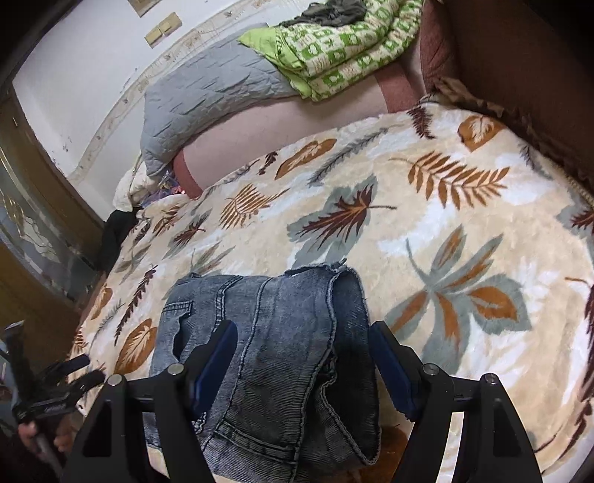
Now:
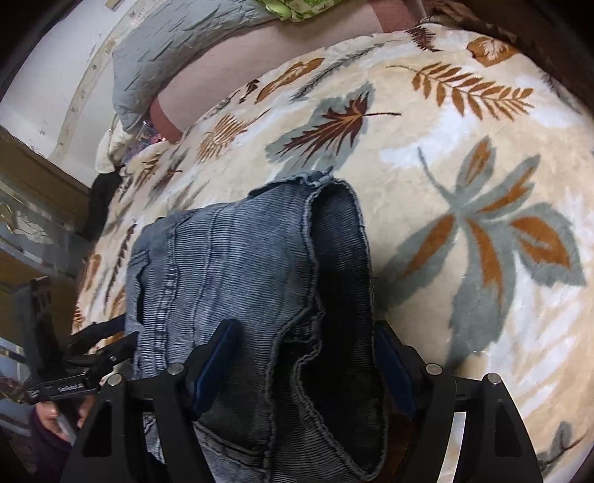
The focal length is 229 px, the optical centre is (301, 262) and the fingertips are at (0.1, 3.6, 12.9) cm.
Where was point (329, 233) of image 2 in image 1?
[341, 303]
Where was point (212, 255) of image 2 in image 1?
[260, 314]
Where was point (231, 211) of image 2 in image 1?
[276, 285]
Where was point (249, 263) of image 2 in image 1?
[288, 321]
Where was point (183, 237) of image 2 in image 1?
[233, 298]
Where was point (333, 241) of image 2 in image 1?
[344, 308]
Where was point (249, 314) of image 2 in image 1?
[287, 355]
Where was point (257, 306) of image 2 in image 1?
[293, 350]
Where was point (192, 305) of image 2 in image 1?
[242, 348]
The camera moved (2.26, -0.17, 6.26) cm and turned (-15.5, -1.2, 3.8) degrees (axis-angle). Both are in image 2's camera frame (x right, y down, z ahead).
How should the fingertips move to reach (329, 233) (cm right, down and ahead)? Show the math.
In image 1: (341, 303)
Lens distortion: too large to triangulate
Depth by eye ≈ 11.8 cm
Right of the camera = (x - centre x) * depth / focal length = (329 - 301) * 11.8 / 229 = 1.4 cm
Down from the camera = (y - centre y) * depth / focal length = (233 - 262) * 11.8 / 229 = -1.5 cm
From the fingertips = (right, down, depth) - fingertips = (1.4, -1.5, 11.8) - (0.1, 3.6, 12.9) = (1.3, -5.1, -1.1) cm
Would the fingertips close on that exact spot? no
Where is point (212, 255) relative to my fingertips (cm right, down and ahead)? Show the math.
In image 1: (260, 314)
Lens distortion: small
With the camera's turn undone = (260, 314) rotated by (15.5, 1.2, -3.8) degrees = (267, 254)
Shift in x = 267 - 212 = 55 px
Pixels from centre = 267 - 301 = -34 px
Depth = (focal length * move right - pixels from centre * move ahead) / shift = (229 * 2.26 - (-34) * 6.26) / 55 = (517.54 - (-212.84)) / 55 = 730.38 / 55 = 13.3 cm
Right of the camera ≈ -5.4 cm
Down from the camera ≈ -0.4 cm
From the fingertips = (right, down, depth) - fingertips = (-5.4, -0.4, 13.3) - (0.1, 3.6, 12.9) = (-5.5, -4.0, 0.4) cm
Would the fingertips close on that exact spot? no
